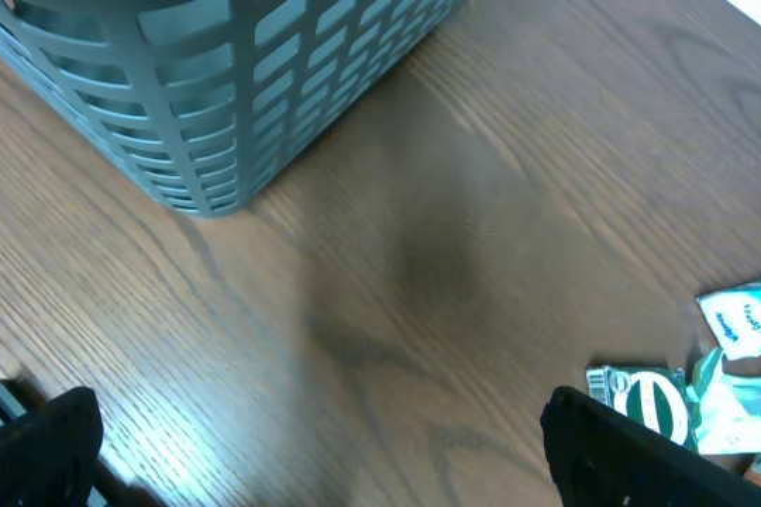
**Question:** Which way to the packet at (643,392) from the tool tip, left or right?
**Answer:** right

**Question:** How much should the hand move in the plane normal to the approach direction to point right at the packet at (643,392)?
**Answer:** right by 235 millimetres; down by 161 millimetres

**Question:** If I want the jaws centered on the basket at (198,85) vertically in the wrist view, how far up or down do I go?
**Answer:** up by 54 millimetres

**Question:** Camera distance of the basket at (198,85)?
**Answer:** 167 millimetres

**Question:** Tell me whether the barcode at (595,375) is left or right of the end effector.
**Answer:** right

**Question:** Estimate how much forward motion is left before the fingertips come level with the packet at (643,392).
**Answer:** 181 millimetres

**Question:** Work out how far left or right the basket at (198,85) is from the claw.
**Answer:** left by 44 millimetres

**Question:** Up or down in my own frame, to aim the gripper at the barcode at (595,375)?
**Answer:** down

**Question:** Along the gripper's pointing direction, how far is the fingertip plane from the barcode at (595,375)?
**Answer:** 200 millimetres

